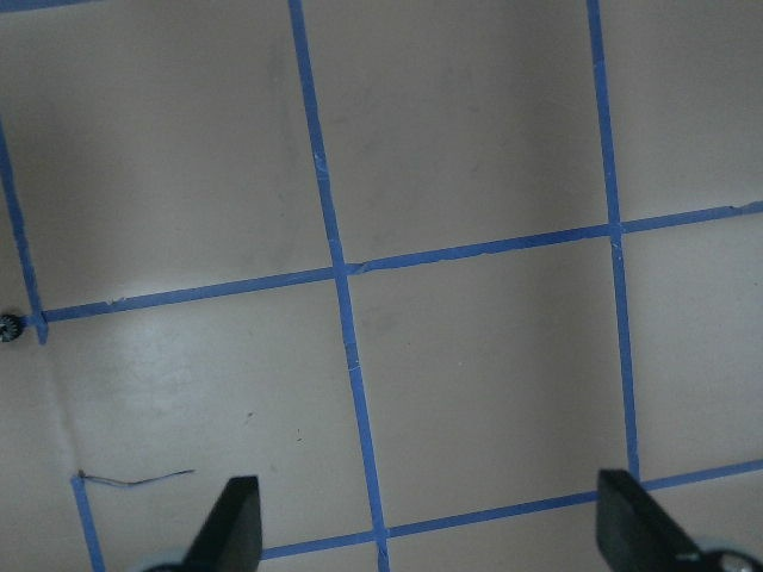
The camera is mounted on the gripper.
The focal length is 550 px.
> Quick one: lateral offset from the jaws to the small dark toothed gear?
0.312 m left
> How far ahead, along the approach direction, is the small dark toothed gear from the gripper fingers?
0.285 m
